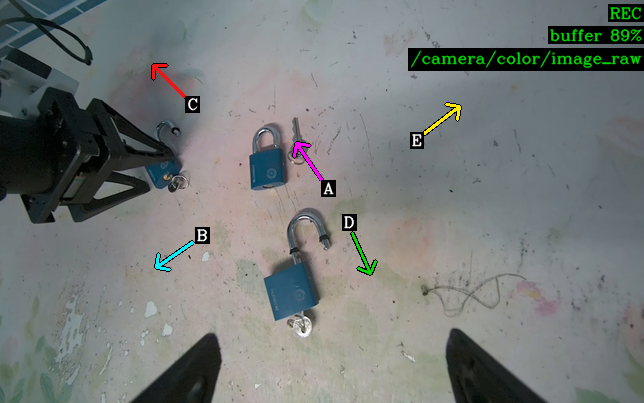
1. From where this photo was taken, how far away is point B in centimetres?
29.1
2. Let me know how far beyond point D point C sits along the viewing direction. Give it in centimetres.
13.9
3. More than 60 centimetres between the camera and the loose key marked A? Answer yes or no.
no
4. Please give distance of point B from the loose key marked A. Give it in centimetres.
22.9
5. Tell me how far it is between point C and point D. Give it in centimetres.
39.6
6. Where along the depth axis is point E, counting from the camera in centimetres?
20.2
